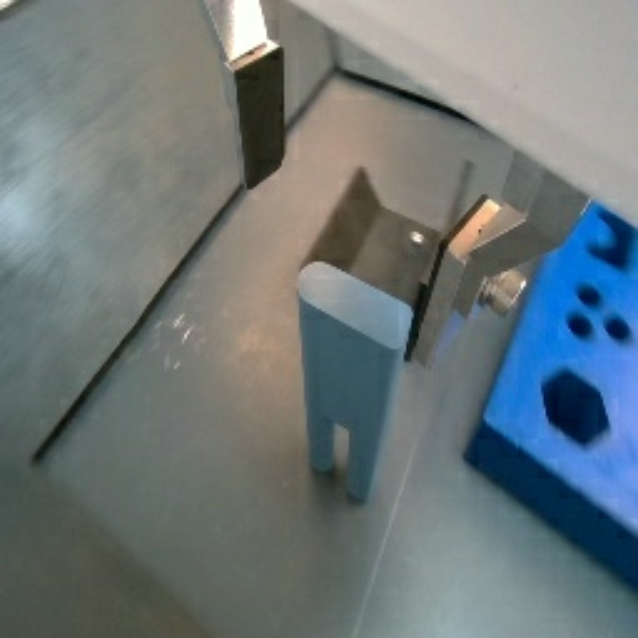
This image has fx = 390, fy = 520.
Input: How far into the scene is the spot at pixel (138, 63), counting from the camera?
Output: 37.7 cm
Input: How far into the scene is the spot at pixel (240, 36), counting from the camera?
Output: 11.0 cm
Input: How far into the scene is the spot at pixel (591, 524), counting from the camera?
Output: 24.1 cm
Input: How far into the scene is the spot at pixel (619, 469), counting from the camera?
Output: 23.6 cm
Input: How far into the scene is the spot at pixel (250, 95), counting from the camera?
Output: 11.2 cm
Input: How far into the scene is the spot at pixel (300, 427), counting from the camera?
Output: 30.9 cm
